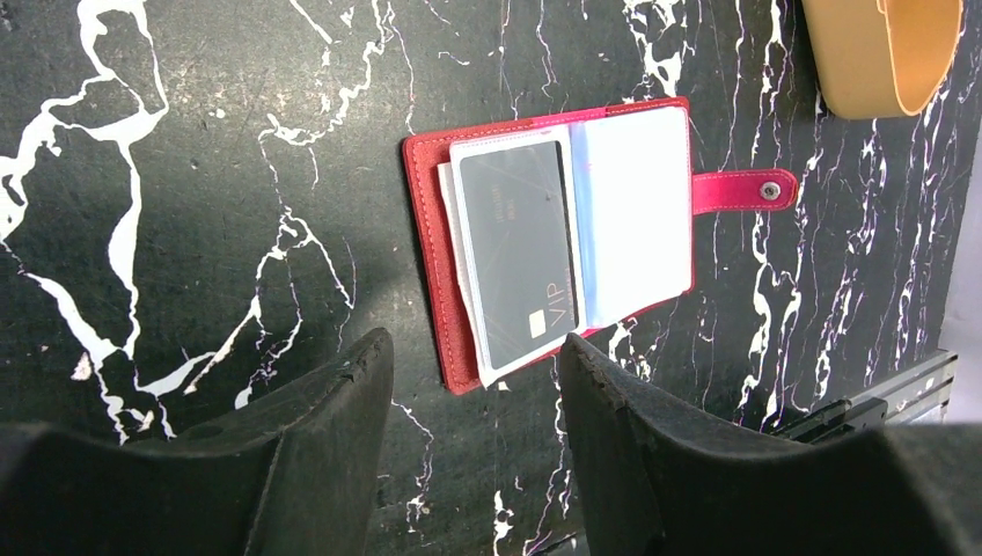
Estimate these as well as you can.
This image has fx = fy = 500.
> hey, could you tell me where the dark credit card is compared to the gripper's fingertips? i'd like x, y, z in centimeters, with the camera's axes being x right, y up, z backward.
1.5, 5.6, -4.8
